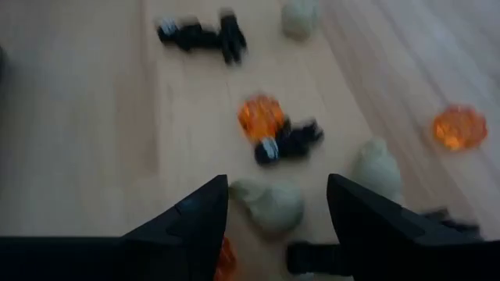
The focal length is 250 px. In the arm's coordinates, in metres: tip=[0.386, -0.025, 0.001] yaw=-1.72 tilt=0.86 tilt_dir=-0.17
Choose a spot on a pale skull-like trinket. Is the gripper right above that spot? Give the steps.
Pale skull-like trinket: at (269, 204)
Where the gripper would land: (277, 185)
Gap right in the picture: about -0.004 m
Gap up in the picture: about -0.010 m
Picture right, in the arm's axes = (cos(yaw), sin(yaw)) = (cos(-1.72), sin(-1.72)) = (-0.149, -0.989)
Picture up, in the arm's axes = (-sin(yaw), cos(yaw)) = (0.989, -0.149)
Move = gap right * picture right + gap up * picture up = -0.004 * (-0.149, -0.989) + (-0.010) * (0.989, -0.149) = (-0.009, 0.005) m
Target = tip + move = (0.386, -0.025) + (-0.009, 0.005) = (0.377, -0.020) m
Distance to move = sqrt((-0.009)^2 + 0.005^2) = 0.010 m
Lined up (within 0.02 m)? 0.010 < 0.02, so yes
